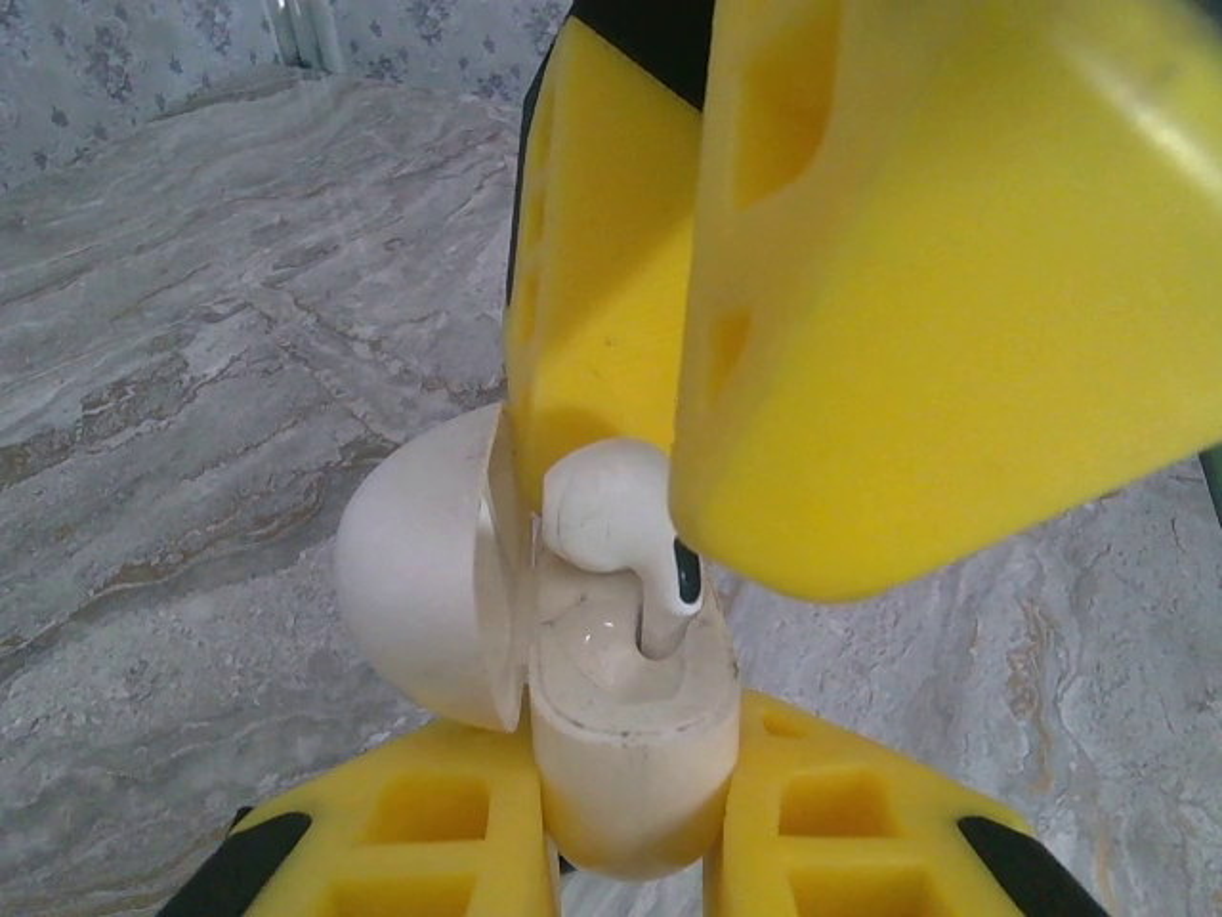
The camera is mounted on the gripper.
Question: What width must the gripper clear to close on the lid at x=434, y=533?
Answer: 1.8 cm

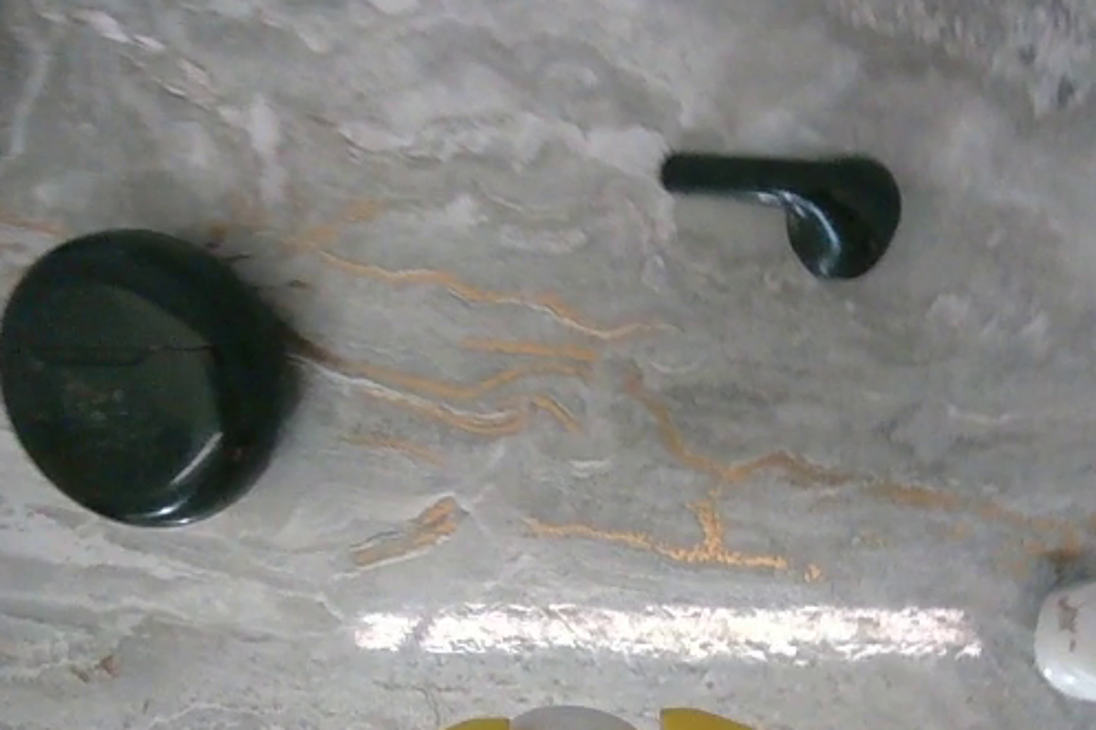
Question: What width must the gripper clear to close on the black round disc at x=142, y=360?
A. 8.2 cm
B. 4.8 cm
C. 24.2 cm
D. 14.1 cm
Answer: B

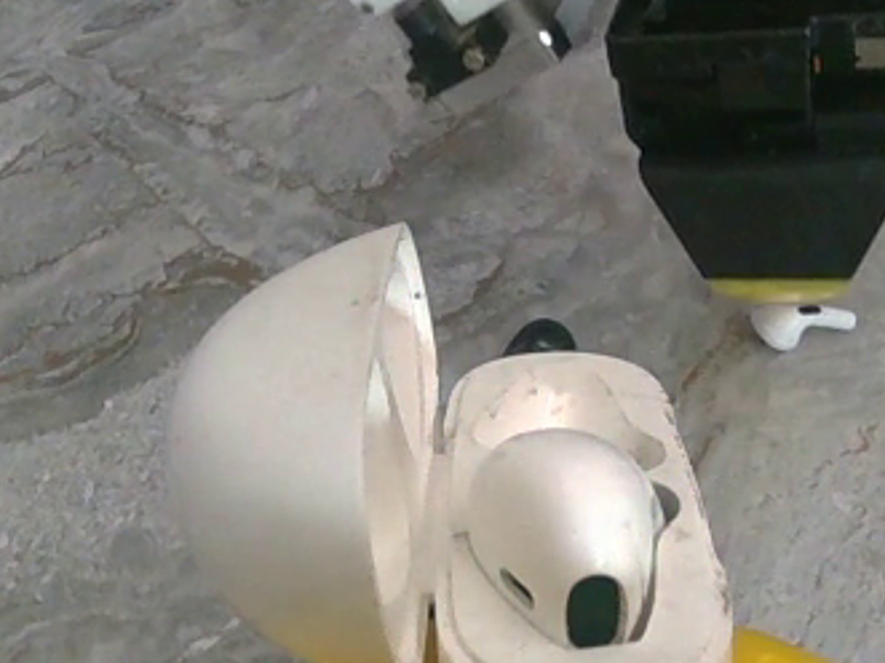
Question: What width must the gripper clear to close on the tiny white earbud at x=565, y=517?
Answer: 1.3 cm

